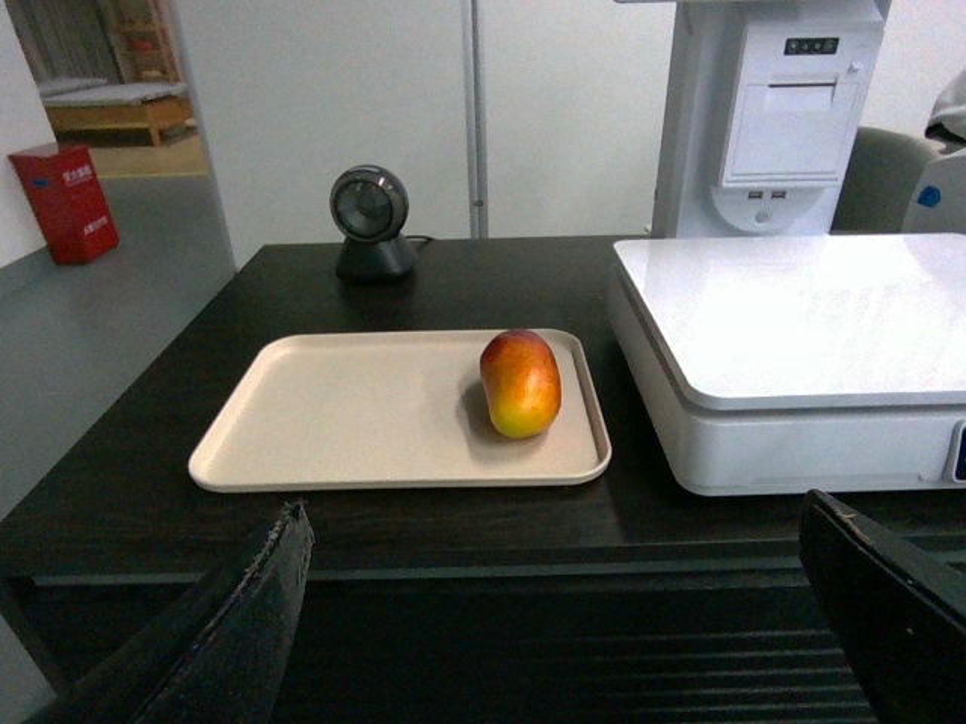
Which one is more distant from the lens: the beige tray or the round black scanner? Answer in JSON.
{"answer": "round black scanner"}

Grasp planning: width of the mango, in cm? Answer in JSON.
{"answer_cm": 5.7}

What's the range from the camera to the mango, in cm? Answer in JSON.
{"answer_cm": 43.8}

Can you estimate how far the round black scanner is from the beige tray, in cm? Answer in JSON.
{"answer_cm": 31.9}

